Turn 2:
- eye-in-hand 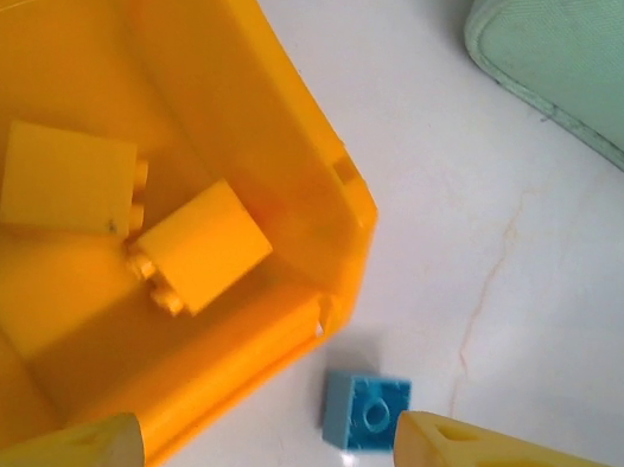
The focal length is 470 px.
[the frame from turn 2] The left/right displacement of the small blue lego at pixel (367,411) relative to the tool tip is 4.4 cm right.
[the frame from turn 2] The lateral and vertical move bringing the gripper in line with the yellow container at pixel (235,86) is 1.0 cm left and 5.9 cm up.
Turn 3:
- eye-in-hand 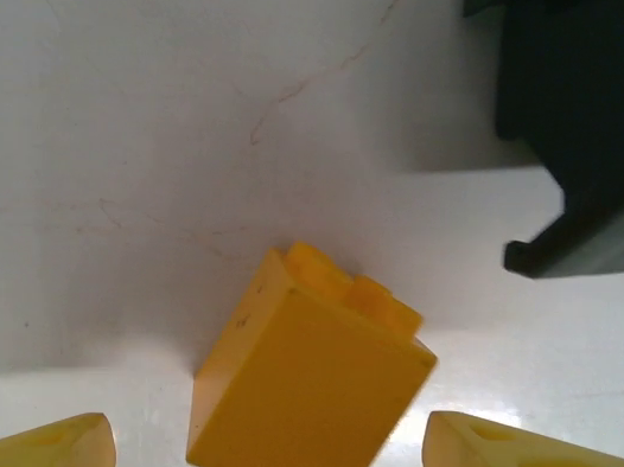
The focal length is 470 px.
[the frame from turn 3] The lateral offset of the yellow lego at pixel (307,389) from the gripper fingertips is 0.7 cm right.
